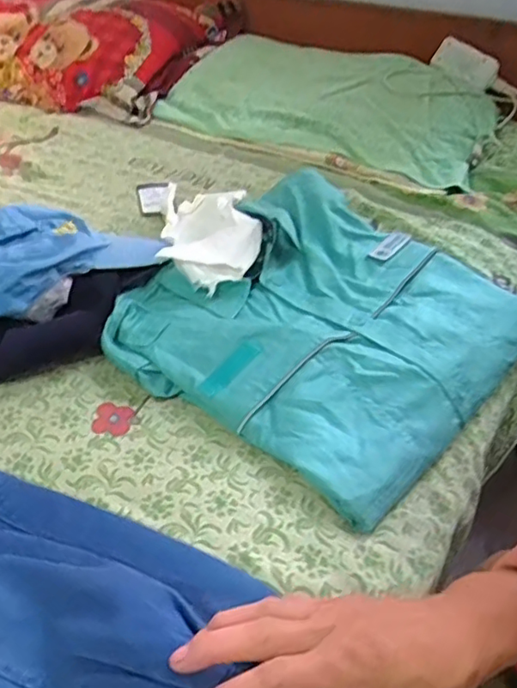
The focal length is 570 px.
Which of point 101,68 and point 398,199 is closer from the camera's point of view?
point 398,199

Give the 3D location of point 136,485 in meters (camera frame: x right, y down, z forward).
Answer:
(-0.102, 0.120, 0.479)

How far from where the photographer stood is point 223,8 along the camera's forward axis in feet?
4.33

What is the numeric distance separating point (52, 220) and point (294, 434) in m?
0.40

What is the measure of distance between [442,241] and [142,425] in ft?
1.59

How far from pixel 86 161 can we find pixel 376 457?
2.441 feet

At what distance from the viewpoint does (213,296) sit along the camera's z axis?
24.84 inches

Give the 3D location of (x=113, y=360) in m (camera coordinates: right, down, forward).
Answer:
(-0.144, 0.017, 0.580)

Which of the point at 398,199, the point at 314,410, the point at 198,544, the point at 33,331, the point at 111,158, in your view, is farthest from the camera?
the point at 111,158

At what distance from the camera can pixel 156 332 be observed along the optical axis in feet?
1.92

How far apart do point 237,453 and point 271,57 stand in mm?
917

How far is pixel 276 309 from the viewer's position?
625 millimetres

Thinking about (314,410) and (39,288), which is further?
(39,288)

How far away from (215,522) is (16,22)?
1.21 metres

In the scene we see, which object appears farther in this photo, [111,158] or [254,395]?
[111,158]

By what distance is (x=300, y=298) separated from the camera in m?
0.64

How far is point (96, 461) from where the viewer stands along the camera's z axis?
0.49 m

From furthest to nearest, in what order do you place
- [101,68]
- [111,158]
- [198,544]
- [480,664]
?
1. [101,68]
2. [111,158]
3. [198,544]
4. [480,664]

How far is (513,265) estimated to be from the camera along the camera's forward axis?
0.74 metres

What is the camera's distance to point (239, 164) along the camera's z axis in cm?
97.4

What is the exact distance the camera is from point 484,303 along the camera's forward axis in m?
0.63

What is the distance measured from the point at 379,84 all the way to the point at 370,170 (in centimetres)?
21.8

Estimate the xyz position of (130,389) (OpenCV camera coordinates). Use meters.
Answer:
(-0.126, 0.045, 0.569)
